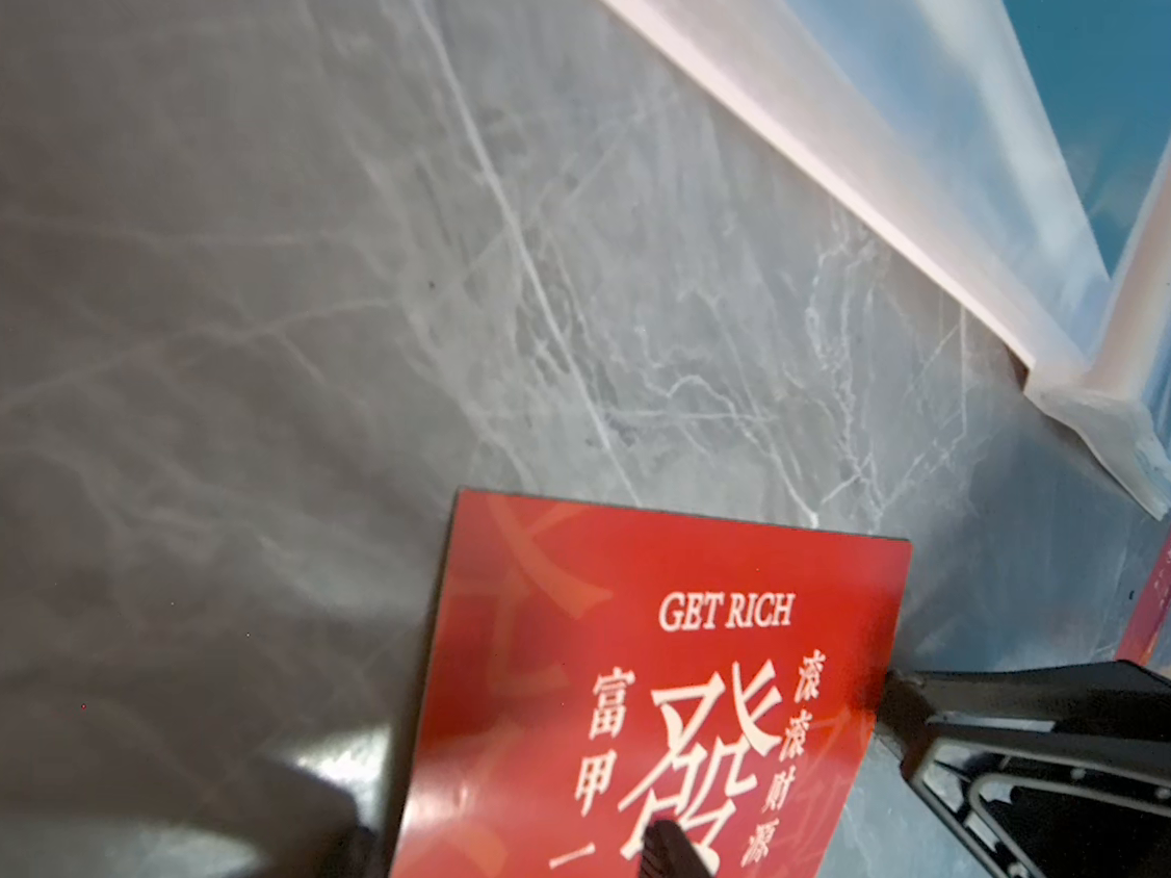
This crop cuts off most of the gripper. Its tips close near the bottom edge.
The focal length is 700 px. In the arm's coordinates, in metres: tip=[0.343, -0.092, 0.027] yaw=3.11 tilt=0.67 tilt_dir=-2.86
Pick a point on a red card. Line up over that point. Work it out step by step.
Red card: at (643, 704)
Spot straight below the gripper: (466, 802)
Error right in the picture ≈ 0.037 m
Error up in the picture ≈ 0.001 m
Picture right, in the arm's axes = (cos(yaw), sin(yaw)) = (cos(3.11), sin(3.11)) = (-1.000, 0.032)
Picture up, in the arm's axes = (-sin(yaw), cos(yaw)) = (-0.032, -1.000)
Move = error right × picture right + error up × picture up = 0.037 × (-1.000, 0.032) + 0.001 × (-0.032, -1.000) = (-0.037, 0.000) m
New position = tip + move = (0.343, -0.092) + (-0.037, 0.000) = (0.306, -0.092) m
Length of the move = √((-0.037)² + 0.000²) = 0.037 m
Lined up before the move (within 0.02 m)? 0.037 ≥ 0.02, so no
